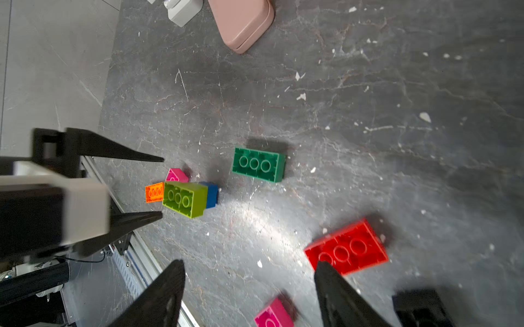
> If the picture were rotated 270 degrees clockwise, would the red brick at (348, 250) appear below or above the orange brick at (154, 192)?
Above.
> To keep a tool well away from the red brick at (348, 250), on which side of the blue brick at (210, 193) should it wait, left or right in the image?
Left.
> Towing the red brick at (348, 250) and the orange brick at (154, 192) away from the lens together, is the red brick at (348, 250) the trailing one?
Yes.
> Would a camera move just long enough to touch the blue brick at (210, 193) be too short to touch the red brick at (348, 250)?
No.
